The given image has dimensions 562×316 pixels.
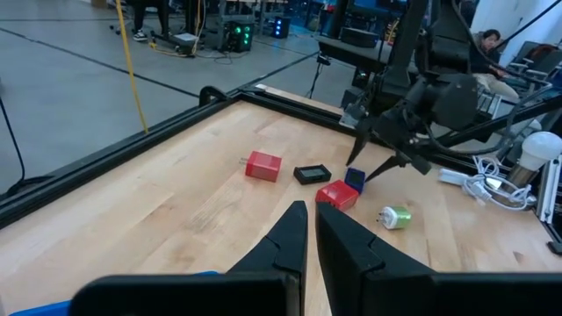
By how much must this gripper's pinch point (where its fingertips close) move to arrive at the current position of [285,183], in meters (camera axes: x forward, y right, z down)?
(0.391, -0.006, 0.021)

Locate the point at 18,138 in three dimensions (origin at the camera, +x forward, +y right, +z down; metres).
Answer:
(1.807, -1.701, -0.146)

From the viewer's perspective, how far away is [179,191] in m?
0.430

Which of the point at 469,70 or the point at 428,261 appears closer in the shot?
the point at 428,261

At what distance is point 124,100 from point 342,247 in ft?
9.599

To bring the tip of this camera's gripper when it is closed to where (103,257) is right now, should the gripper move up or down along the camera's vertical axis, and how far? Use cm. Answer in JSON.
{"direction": "down", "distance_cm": 8.9}

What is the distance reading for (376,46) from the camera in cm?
113.9

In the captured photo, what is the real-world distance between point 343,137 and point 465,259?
0.381 metres

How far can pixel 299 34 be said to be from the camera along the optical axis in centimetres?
576.3

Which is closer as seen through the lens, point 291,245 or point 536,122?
point 291,245

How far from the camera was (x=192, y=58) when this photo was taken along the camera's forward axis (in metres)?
4.069

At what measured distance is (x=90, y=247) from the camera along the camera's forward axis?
323mm

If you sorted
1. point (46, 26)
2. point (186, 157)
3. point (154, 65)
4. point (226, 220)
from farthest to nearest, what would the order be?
point (46, 26)
point (154, 65)
point (186, 157)
point (226, 220)

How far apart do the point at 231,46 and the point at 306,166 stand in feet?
15.670

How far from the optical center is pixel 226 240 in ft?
1.214

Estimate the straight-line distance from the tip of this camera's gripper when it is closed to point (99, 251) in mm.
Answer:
315

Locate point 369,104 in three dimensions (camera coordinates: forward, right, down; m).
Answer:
(0.694, 0.210, -0.139)

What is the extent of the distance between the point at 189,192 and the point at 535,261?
555 millimetres

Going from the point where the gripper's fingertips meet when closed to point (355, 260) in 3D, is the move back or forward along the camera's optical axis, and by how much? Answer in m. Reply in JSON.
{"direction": "back", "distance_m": 0.046}

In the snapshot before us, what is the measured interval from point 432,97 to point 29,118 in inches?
102.09

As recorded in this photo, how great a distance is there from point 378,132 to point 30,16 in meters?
5.888

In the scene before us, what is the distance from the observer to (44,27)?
3950 millimetres

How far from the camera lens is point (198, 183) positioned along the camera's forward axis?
0.457m

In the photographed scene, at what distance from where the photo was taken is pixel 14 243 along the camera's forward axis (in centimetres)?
30.9

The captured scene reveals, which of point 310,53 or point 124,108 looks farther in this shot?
point 310,53

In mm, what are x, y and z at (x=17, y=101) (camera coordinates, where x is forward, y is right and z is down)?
(2181, -2058, -461)

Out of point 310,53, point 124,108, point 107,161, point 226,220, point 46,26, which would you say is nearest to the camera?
point 226,220
